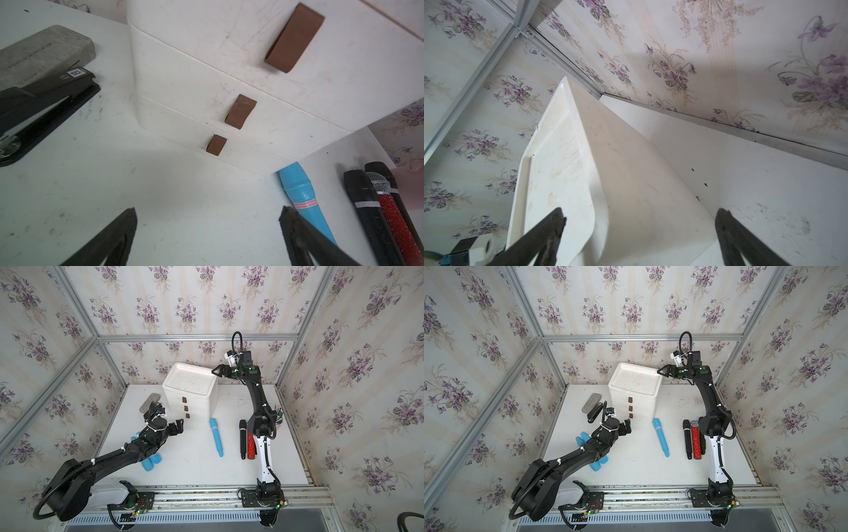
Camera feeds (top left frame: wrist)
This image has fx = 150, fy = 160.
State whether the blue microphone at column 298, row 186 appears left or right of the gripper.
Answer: right
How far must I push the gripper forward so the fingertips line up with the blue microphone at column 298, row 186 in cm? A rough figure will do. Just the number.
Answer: 12
